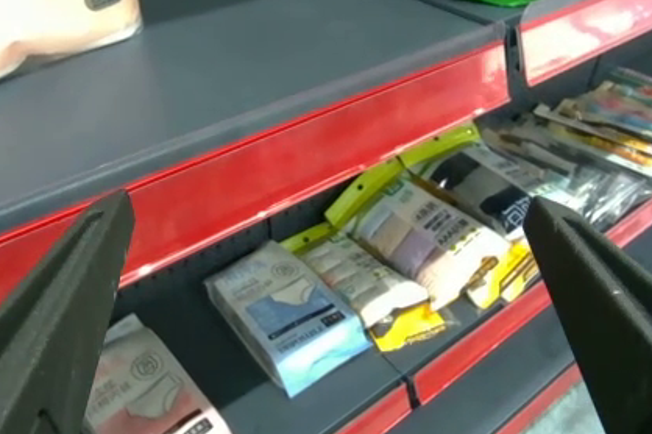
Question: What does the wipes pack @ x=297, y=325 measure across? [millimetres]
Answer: Roughly 129 mm.

